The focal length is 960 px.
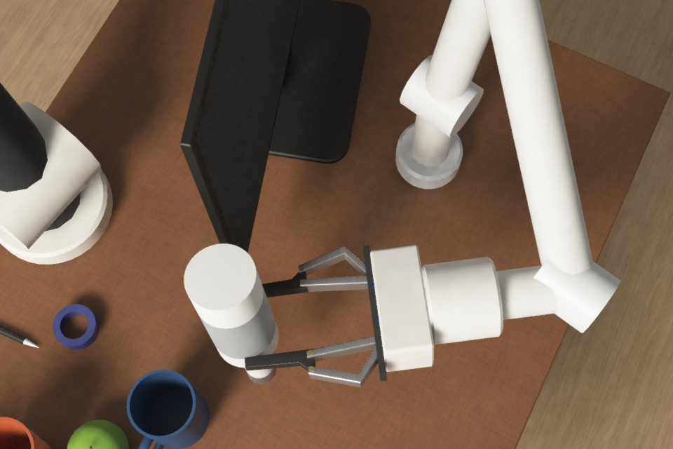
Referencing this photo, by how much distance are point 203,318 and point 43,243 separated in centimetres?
36.7

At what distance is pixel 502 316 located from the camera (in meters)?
0.851

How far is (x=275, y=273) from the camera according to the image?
1.112 meters

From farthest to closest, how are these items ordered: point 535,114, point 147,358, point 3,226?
point 147,358
point 3,226
point 535,114

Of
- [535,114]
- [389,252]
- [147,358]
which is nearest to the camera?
[535,114]

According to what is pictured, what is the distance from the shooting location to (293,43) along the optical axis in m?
1.197

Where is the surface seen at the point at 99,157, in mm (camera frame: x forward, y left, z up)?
(1160, 287, 81)

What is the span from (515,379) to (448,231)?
0.615 ft

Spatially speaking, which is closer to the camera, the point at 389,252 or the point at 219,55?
the point at 219,55

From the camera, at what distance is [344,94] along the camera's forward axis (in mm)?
1174

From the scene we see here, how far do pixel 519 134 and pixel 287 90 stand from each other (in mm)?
418

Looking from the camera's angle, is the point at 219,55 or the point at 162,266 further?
the point at 162,266

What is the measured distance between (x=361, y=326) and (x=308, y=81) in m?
0.313

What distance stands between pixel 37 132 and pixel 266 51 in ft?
0.834

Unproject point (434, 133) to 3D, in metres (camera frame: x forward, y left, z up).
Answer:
(1.027, -0.106, 0.097)

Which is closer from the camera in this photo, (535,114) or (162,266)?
(535,114)

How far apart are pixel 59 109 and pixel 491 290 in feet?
2.026

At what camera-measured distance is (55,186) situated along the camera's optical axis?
1009 millimetres

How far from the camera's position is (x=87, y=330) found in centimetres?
107.3

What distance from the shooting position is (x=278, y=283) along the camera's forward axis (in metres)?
0.899

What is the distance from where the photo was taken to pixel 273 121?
41.64 inches

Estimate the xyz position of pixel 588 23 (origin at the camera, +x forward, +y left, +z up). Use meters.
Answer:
(2.096, -0.552, 0.440)

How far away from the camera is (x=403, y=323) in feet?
2.781
